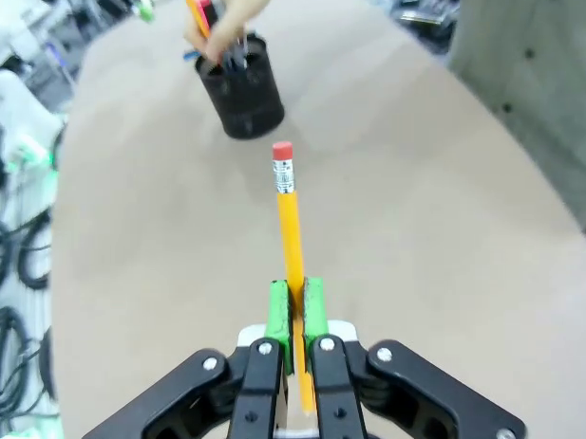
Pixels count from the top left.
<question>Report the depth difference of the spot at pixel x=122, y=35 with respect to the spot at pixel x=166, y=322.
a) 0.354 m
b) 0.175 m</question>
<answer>a</answer>
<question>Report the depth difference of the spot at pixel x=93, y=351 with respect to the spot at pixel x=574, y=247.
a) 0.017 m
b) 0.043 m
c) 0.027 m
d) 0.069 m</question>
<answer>b</answer>
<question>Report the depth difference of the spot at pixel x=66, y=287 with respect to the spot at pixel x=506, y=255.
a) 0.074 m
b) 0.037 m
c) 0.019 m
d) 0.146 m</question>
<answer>a</answer>
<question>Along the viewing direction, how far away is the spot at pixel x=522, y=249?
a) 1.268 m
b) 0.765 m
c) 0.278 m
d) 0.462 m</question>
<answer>c</answer>
